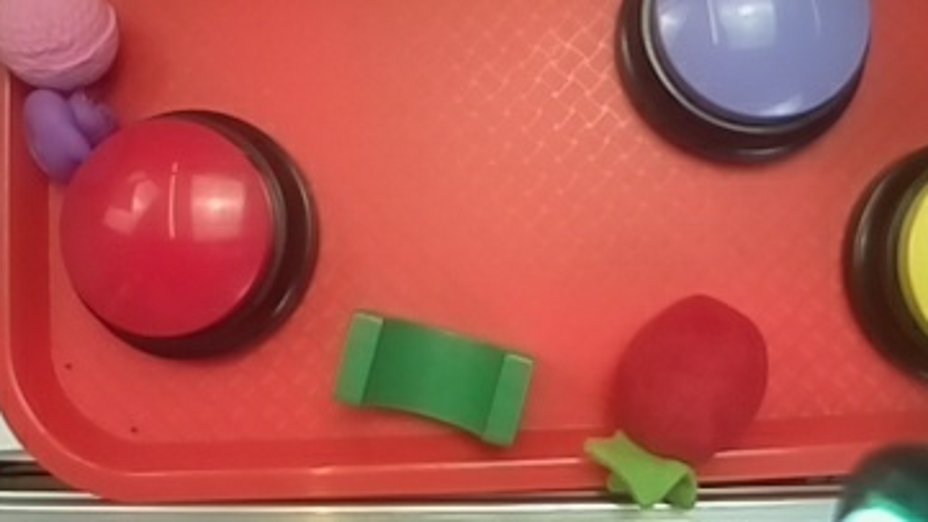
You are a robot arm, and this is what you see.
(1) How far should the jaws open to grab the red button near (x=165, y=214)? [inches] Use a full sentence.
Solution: To fit around the red button near (x=165, y=214), the fingers should spread 2.8 in.
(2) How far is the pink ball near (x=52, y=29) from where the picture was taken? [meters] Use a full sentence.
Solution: The pink ball near (x=52, y=29) has a depth from the camera of 0.277 m.
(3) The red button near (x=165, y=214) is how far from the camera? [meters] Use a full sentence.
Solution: The range from the camera to the red button near (x=165, y=214) is 0.268 m.
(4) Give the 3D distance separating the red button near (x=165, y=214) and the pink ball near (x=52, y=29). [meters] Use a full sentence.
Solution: The red button near (x=165, y=214) and the pink ball near (x=52, y=29) sit about 0.077 m from each other.
